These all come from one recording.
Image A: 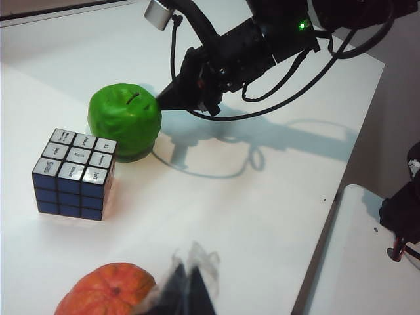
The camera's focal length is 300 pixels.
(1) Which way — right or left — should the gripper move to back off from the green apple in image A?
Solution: right
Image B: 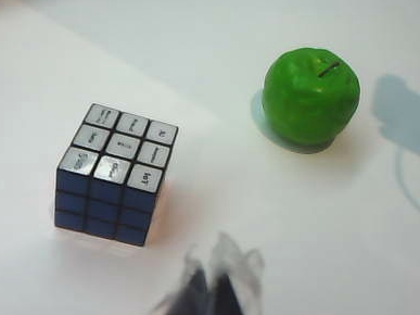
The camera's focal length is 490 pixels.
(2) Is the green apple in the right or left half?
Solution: right
